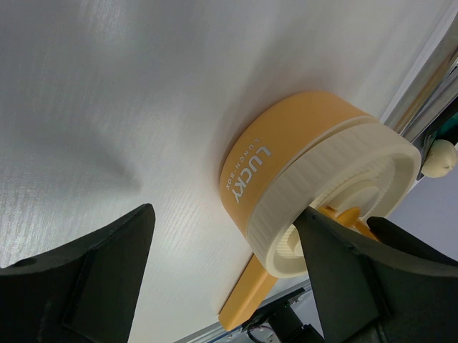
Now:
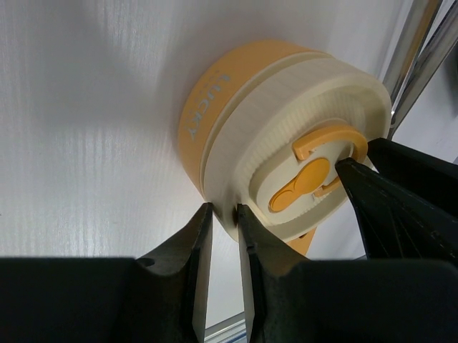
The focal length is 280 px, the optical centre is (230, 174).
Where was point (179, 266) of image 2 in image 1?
on the gripper
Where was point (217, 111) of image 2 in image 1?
[262, 179]
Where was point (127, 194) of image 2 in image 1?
hidden
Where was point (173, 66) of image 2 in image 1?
[222, 125]
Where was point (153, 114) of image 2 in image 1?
[192, 164]
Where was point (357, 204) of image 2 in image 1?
moved
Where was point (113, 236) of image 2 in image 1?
hidden
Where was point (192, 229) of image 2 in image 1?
on the gripper
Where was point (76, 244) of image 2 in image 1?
hidden
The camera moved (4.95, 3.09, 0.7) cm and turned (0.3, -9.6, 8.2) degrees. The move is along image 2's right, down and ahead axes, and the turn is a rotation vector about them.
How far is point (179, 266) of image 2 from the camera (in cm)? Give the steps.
In image 1: it moves with the camera, so can't triangulate
Depth ~ 6.6 cm
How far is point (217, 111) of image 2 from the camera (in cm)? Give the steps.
In image 1: (262, 179)
Lens distortion: small
Without the rotation = (262, 179) rotated by (-0.3, 9.6, -8.2) degrees = (311, 172)
Parallax in x = 311 - 217 = 94 px
Pixels from centre = 311 - 230 = 81 px
Depth = (focal length * move right - pixels from centre * move ahead) / parallax = (280 * 4.95 - 81 * 0.7) / 94 = (1386 - 56.7) / 94 = 1329.3 / 94 = 14.1 cm
